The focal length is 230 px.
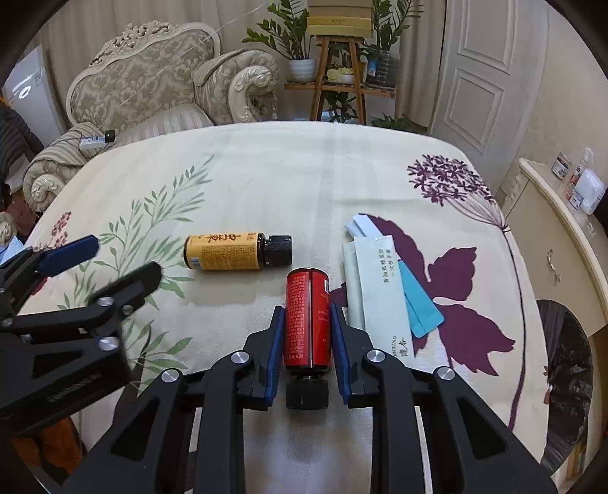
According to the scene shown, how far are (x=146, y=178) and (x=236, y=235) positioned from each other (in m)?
0.206

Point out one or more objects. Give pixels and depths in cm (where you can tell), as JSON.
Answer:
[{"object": "plant stand", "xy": [360, 89], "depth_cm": 92.0}, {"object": "yellow bottle", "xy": [224, 252], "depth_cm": 13.8}, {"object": "cream cabinet", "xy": [551, 236]}, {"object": "red bottle", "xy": [306, 296], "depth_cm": 11.2}, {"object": "floral cloth", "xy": [289, 182], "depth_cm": 20.8}, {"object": "black bag", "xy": [566, 380]}]

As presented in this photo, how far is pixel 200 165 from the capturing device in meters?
0.241

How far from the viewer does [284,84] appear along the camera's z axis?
38.94 inches

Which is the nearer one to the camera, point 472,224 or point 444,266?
point 444,266

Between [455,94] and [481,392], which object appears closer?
[481,392]

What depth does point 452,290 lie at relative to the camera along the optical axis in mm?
136

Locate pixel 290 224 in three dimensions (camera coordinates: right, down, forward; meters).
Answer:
(-0.012, -0.024, 0.177)

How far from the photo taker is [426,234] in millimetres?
165

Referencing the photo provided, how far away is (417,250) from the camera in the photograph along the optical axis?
0.157 metres

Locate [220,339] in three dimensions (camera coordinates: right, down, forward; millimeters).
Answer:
(-51, 49, 125)

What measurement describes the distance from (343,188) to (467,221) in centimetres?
11.7

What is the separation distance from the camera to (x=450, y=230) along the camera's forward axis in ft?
0.542

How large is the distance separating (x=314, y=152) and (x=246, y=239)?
149mm

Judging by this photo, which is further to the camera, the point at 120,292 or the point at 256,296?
the point at 256,296

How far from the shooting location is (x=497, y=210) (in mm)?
181

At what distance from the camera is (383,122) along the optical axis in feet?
3.624

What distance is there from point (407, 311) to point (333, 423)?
0.073m
